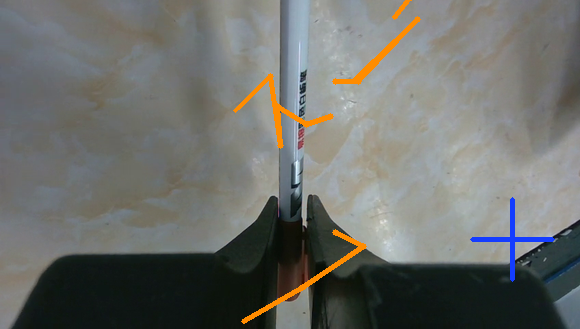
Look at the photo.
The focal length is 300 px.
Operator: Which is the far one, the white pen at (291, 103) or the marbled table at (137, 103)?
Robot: marbled table
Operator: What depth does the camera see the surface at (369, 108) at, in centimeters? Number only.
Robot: 19
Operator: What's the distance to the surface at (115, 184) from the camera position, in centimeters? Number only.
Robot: 16
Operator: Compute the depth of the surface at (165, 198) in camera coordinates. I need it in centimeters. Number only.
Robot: 17
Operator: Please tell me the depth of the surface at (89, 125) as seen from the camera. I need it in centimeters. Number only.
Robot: 14
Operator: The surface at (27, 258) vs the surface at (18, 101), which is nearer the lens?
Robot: surface at (18, 101)
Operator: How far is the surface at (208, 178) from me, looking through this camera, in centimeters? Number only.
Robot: 17
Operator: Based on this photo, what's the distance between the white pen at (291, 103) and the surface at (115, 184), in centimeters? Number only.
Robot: 11
